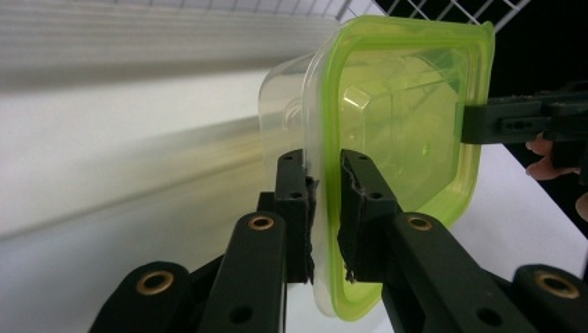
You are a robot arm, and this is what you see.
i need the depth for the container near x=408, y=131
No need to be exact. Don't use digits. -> Nineteen centimetres
